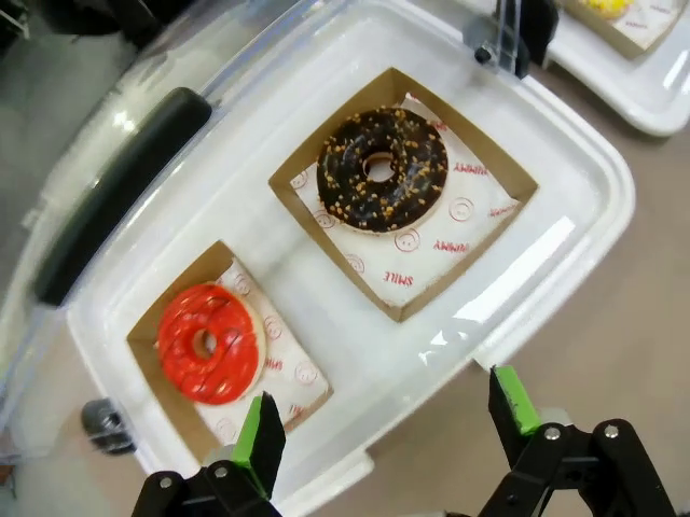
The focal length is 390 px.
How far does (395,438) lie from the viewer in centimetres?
26.7

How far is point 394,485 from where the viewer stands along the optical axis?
262 mm

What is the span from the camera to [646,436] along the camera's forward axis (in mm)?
218

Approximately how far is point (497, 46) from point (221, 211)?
0.833 ft

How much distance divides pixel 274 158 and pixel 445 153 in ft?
0.46

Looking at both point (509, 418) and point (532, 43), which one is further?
point (532, 43)

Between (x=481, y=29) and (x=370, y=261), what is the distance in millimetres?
197

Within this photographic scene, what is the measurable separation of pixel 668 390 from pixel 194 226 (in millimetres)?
421

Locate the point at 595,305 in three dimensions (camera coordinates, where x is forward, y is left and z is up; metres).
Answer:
(0.244, -0.184, -0.031)

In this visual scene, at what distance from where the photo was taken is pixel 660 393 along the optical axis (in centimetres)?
22.0

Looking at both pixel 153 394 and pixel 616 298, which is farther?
pixel 153 394

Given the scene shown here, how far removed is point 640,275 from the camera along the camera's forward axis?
0.775ft

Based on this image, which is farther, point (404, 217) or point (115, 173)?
point (404, 217)

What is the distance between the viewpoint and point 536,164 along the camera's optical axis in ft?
0.85

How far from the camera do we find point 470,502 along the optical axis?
246 mm

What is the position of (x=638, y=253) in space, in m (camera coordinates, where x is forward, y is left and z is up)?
(0.238, -0.224, 0.007)

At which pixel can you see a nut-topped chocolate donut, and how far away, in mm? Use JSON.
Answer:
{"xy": [383, 168], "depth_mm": 269}

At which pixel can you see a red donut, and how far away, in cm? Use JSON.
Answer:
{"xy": [210, 343], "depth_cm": 27.9}

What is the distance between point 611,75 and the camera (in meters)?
0.24
